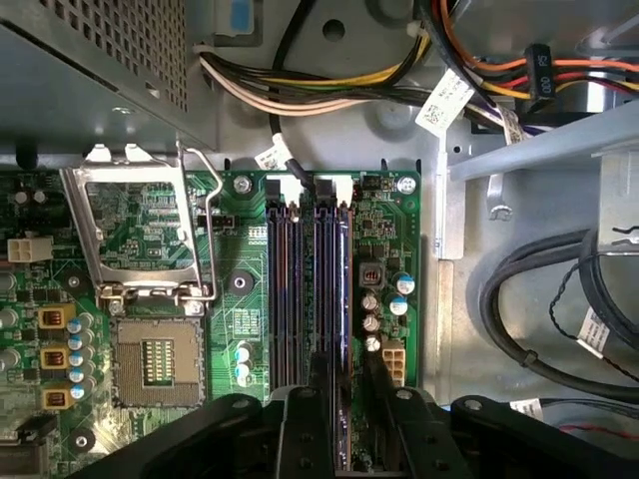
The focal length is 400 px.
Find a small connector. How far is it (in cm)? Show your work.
Location: (27, 249)
Opposite edges: (29, 239), (30, 263)
Size in pixels = √((30 - 29)² + (263 - 239)²) = 24 px
True size ≈ 1.0 cm
Depth = focal length · true size / size in pixels = 400 · 1.0 / 24 = 16.7 cm
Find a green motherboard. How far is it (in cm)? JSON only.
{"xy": [92, 379], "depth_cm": 17.9}
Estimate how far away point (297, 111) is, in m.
0.172
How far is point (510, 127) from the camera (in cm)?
13.9
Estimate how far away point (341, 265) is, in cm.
16.0
